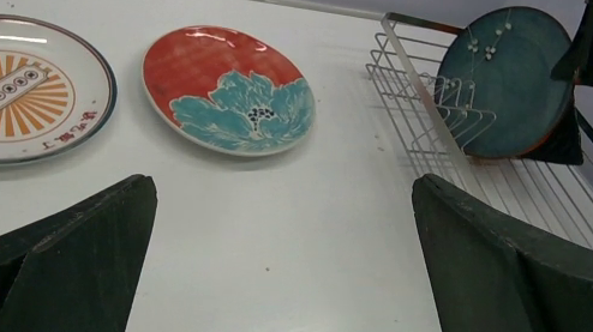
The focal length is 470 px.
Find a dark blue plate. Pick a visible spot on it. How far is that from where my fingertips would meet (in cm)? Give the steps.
Where the fingertips would meet: at (283, 181), depth ~ 14.9 cm
Dark blue plate: at (523, 40), depth ~ 62.3 cm
Ahead = object depth - fingertip depth = 62.3 - 14.9 = 47.4 cm
Right of the fingertips ~ 30.2 cm
Down from the fingertips ~ -13.7 cm
Distance = sqrt(ahead**2 + right**2 + down**2) = sqrt(47.4**2 + 30.2**2 + (-13.7)**2) = 57.8 cm
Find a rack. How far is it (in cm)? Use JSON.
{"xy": [591, 204], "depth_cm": 75.5}
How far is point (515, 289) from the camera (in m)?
0.080
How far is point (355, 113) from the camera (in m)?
0.667
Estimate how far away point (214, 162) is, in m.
0.509
